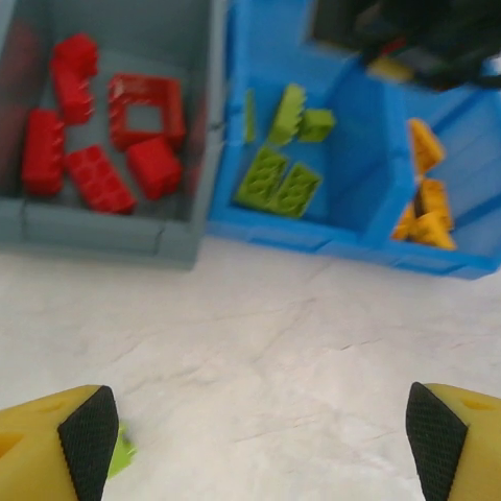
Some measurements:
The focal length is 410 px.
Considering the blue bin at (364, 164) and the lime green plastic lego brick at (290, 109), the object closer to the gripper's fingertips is the blue bin.
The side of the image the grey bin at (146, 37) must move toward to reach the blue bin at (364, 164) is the right.
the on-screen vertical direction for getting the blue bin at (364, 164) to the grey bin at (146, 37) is up
